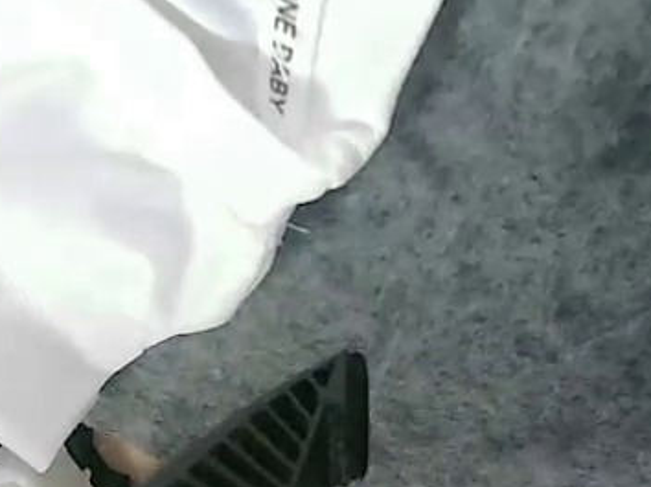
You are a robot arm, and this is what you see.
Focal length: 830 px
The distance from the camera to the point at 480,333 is 17.2 cm.
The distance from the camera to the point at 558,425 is 18.3 cm.
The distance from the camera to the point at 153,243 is 17.3 cm.
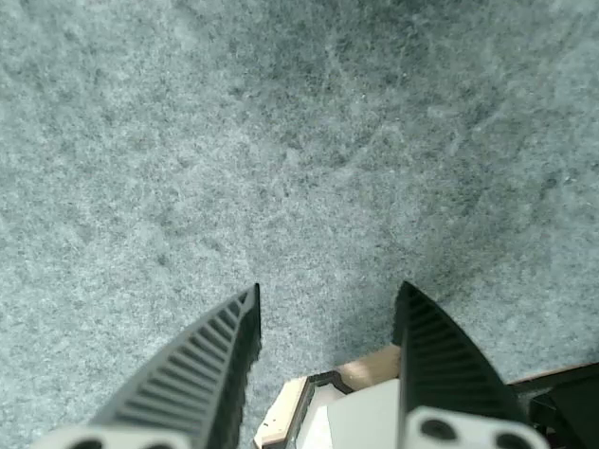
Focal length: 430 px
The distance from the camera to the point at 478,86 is 16.7 cm.
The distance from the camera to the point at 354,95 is 16.4 cm.
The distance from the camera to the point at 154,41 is 15.1 cm.
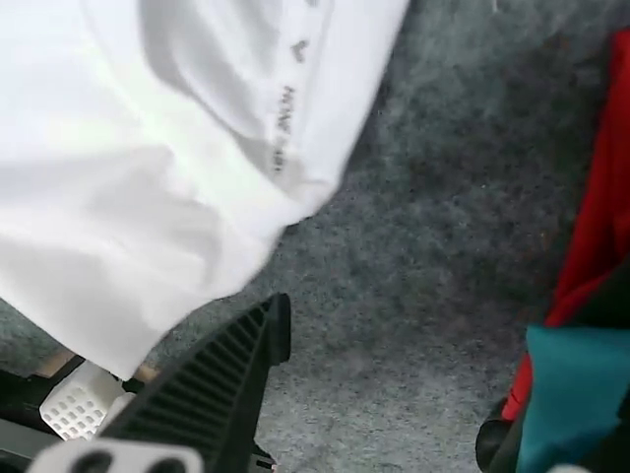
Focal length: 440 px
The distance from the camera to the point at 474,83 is 12.0 cm.
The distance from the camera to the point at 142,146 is 14.0 cm.
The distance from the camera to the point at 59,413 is 23.7 cm.
